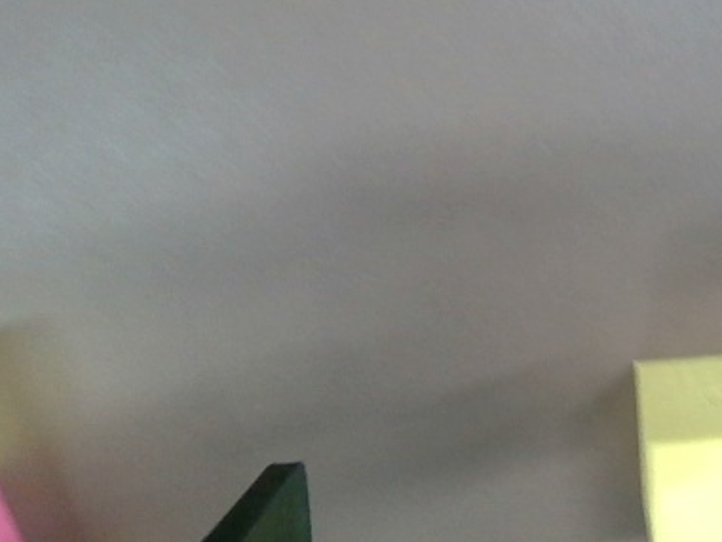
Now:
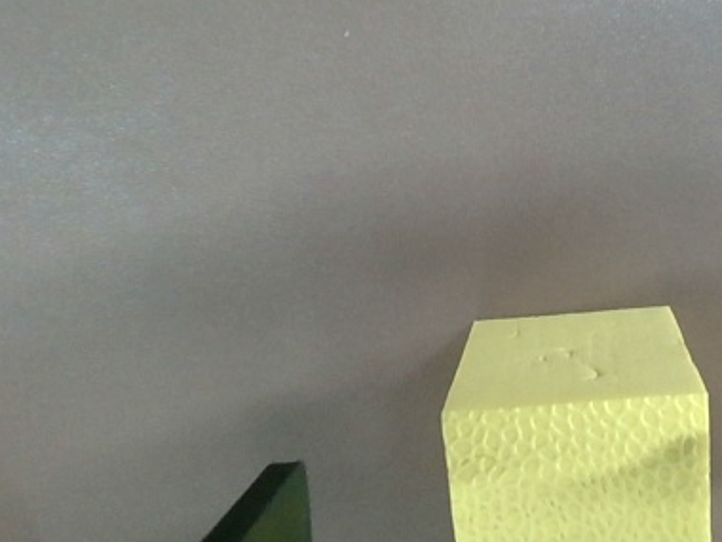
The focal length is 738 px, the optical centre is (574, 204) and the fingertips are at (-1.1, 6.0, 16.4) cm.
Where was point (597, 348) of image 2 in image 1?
out of view
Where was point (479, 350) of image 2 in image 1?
[651, 390]
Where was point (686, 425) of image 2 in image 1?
out of view
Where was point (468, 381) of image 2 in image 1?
[655, 417]
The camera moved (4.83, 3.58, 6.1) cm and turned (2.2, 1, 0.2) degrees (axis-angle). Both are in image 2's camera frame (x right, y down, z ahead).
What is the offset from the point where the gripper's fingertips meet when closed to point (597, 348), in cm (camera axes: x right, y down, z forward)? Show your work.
Match in image 1: out of view, so can't triangulate
Depth ~ 19.2 cm
Right of the camera = (x - centre x) * depth / focal length = (597 - 574) * 19.2 / 738 = 0.6 cm
Down from the camera = (y - centre y) * depth / focal length = (348 - 204) * 19.2 / 738 = 3.7 cm
From the fingertips = (right, down, depth) - fingertips = (0.6, 3.7, 19.2) - (-1.1, 6.0, 16.4) = (1.7, -2.3, 2.8) cm
Between the fingers? no
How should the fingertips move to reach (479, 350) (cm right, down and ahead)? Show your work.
Match in image 1: (651, 390)
Lens distortion: small
Corrected for the turn = (651, 390) rotated by (-2.2, -1, -0.2) degrees = (639, 420)
Disparity in x = 639 - 479 = 160 px
Pixels from centre = 639 - 574 = 65 px
Depth = (focal length * move right - pixels from centre * move ahead) / disparity = (738 * 4.83 - 65 * 6.1) / 160 = (3564.54 - 396.5) / 160 = 3168.04 / 160 = 19.8 cm
Right of the camera = (x - centre x) * depth / focal length = (479 - 574) * 19.8 / 738 = -2.5 cm
Down from the camera = (y - centre y) * depth / focal length = (350 - 204) * 19.8 / 738 = 3.9 cm
From the fingertips = (right, down, depth) - fingertips = (-2.5, 3.9, 19.8) - (-1.1, 6.0, 16.4) = (-1.4, -2.1, 3.4) cm
Between the fingers? no
